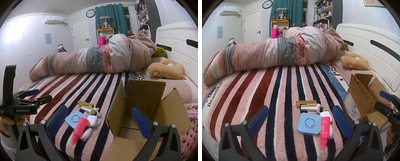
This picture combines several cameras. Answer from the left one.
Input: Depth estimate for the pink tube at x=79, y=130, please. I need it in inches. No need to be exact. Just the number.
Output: 9
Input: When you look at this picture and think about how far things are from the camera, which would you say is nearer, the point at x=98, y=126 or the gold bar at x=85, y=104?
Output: point at x=98, y=126
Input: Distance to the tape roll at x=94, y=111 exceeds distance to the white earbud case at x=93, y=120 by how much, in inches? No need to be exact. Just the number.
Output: 2
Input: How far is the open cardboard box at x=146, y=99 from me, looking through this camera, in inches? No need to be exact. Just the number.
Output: 9
